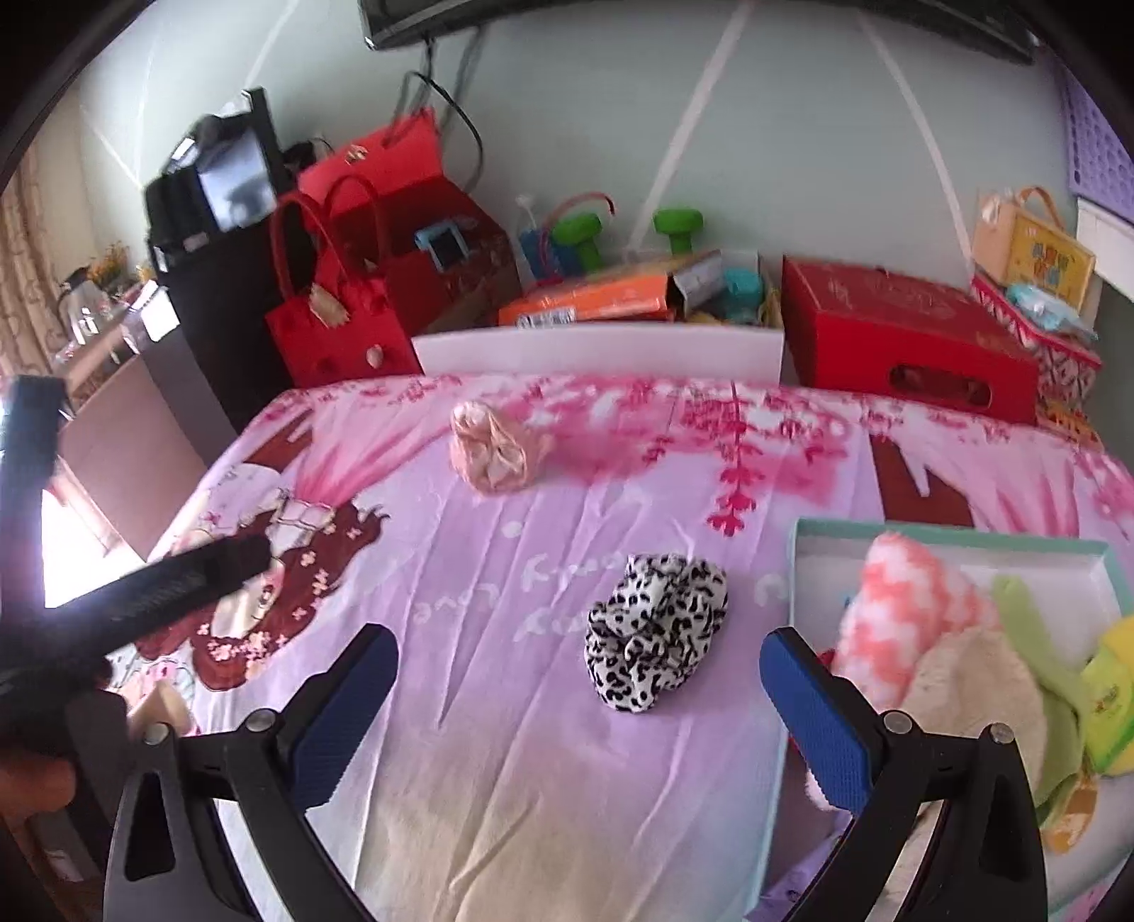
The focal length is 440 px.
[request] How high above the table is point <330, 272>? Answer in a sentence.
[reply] Its height is 0.140 m.
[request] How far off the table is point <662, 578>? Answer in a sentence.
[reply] It's 0.041 m up.
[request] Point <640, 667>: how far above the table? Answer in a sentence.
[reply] Its height is 0.027 m.
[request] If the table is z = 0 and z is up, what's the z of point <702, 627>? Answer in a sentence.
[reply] Its height is 0.025 m.
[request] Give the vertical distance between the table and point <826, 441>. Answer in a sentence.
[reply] It's 0.000 m up.
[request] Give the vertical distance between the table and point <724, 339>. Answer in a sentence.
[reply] It's 0.028 m up.
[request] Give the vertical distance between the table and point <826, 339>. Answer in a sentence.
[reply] It's 0.019 m up.
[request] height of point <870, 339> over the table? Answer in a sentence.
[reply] Its height is 0.025 m.
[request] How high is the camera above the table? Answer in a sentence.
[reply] It's 0.205 m up.
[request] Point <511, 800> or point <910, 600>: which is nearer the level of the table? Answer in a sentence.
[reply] It's point <511, 800>.
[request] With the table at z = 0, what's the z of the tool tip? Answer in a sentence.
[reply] The drop is 0.089 m.
